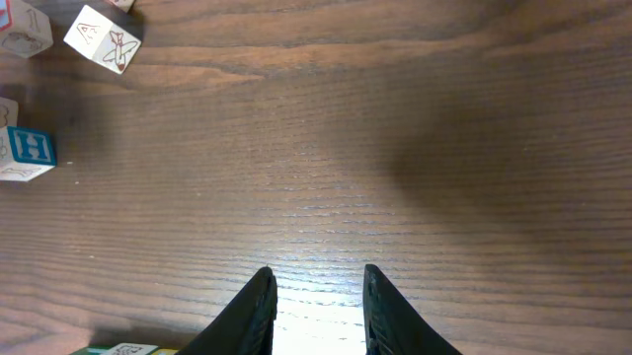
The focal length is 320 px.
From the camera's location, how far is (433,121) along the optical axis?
19.0cm

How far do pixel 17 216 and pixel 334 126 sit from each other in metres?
0.26

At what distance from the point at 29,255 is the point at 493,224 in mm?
332

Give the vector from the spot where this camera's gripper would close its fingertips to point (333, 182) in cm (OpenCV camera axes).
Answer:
(1.3, -3.1, 10.5)

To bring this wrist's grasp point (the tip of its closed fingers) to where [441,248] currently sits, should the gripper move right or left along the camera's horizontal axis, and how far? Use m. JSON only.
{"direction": "right", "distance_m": 0.074}

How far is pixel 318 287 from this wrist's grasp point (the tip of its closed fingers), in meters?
0.11

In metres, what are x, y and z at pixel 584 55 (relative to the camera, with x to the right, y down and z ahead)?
(0.149, -0.066, 0.175)

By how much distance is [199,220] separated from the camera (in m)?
0.22

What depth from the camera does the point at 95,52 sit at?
21.6 cm

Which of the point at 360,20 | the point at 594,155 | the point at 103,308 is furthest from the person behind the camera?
the point at 103,308

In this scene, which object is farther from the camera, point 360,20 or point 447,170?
point 360,20

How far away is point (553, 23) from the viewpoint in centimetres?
18.0

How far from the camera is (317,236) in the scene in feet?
0.65

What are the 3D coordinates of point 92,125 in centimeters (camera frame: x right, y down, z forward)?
(-17.1, -3.9, 24.6)

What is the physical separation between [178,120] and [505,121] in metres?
0.21

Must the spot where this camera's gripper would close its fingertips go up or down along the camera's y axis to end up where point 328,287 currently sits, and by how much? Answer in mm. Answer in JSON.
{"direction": "down", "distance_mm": 33}

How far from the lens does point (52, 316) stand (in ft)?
0.78

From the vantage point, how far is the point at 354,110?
0.20 meters

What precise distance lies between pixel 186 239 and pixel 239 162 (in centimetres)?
6.5

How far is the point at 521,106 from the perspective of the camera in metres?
0.18

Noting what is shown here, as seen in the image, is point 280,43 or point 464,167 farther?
point 280,43

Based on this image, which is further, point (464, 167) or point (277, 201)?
point (277, 201)

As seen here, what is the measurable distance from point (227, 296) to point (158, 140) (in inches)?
4.75

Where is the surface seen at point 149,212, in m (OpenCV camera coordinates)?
(-0.117, 0.026, 0.227)

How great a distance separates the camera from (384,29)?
0.661 feet

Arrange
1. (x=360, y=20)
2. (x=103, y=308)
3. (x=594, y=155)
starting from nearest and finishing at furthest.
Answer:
(x=594, y=155)
(x=360, y=20)
(x=103, y=308)

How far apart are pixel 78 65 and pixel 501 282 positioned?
1.103 feet
